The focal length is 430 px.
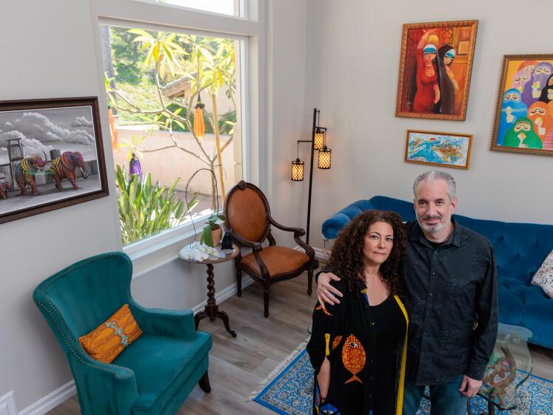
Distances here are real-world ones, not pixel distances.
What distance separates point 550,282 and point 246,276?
2700 millimetres

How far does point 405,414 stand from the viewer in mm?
2048

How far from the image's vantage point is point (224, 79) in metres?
4.08

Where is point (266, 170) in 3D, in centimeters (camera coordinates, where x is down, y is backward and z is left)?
(-39, -461, 10)

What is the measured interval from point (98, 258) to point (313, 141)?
2737 mm

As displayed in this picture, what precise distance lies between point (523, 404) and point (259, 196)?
8.93 ft

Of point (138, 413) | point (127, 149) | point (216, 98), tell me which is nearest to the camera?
point (138, 413)

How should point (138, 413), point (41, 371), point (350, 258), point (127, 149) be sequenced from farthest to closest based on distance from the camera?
point (127, 149) > point (41, 371) > point (138, 413) > point (350, 258)

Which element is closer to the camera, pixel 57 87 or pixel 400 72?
pixel 57 87

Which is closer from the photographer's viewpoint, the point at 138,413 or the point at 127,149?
the point at 138,413

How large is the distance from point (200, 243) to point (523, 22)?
3.30m

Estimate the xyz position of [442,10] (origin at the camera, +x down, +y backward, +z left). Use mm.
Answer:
(-1821, -4018, -1530)

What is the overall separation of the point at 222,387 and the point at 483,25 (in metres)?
3.71

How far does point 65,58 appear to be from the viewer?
2588mm

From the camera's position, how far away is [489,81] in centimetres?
391

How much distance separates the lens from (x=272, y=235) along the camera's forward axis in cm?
480

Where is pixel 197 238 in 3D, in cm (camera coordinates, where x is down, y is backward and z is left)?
(28, -390, 71)

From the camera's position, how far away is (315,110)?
4748 mm

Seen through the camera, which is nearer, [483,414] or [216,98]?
[483,414]

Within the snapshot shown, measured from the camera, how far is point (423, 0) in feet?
13.4

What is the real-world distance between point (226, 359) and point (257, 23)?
2.99 m

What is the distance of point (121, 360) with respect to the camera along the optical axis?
104 inches

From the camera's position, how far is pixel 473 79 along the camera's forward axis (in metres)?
3.98
